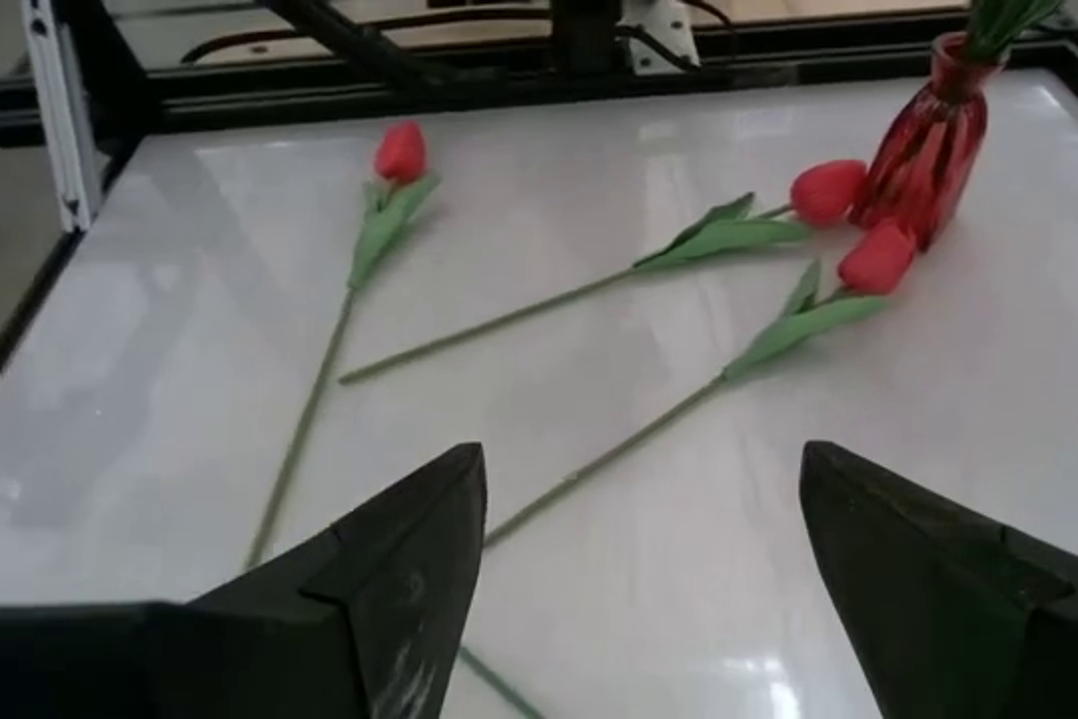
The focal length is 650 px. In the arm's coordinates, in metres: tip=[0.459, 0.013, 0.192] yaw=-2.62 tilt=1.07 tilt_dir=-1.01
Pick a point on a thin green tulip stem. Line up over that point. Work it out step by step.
Thin green tulip stem: at (583, 476)
Spot straight below the gripper: below the image
Gap right in the image ~ -0.023 m
Gap up in the image ~ 0.107 m
Image right, in the arm's axes = (cos(yaw), sin(yaw)) = (cos(-2.62), sin(-2.62)) = (-0.867, -0.498)
Image up, in the arm's axes = (-sin(yaw), cos(yaw)) = (0.498, -0.867)
Move = gap right * image right + gap up * image up = -0.023 * (-0.867, -0.498) + 0.107 * (0.498, -0.867) = (0.073, -0.081) m
Goal = tip + move = (0.459, 0.013) + (0.073, -0.081) = (0.532, -0.068) m
Distance to move = sqrt(0.073**2 + (-0.081)**2) = 0.109 m
Lined up to begin with (within 0.02 m)? 0.109 >= 0.02, so no
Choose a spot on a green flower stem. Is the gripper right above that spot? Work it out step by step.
Green flower stem: at (278, 490)
Spot straight below the gripper: below the image
Gap right in the image ~ -0.174 m
Gap up in the image ~ 0.101 m
Image right, in the arm's axes = (cos(yaw), sin(yaw)) = (cos(-2.62), sin(-2.62)) = (-0.867, -0.498)
Image up, in the arm's axes = (-sin(yaw), cos(yaw)) = (0.498, -0.867)
Move = gap right * image right + gap up * image up = -0.174 * (-0.867, -0.498) + 0.101 * (0.498, -0.867) = (0.201, -0.001) m
Goal = tip + move = (0.459, 0.013) + (0.201, -0.001) = (0.660, 0.012) m
Distance to move = sqrt(0.201**2 + (-0.001)**2) = 0.201 m
Lined up (within 0.02 m)? 0.201 >= 0.02, so no
